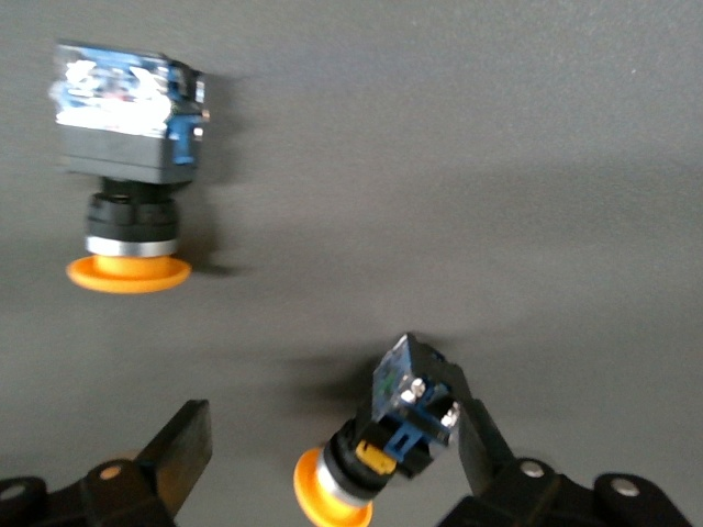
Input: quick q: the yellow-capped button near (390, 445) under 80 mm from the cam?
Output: no
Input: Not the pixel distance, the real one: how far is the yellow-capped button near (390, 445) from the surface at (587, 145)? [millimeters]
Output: around 129 mm
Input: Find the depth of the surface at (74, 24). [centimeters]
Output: around 14.7 cm
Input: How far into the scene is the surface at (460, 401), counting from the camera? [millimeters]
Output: around 147 mm
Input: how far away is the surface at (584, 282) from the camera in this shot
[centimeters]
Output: around 16.7 cm
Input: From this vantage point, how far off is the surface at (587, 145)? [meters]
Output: around 0.152 m
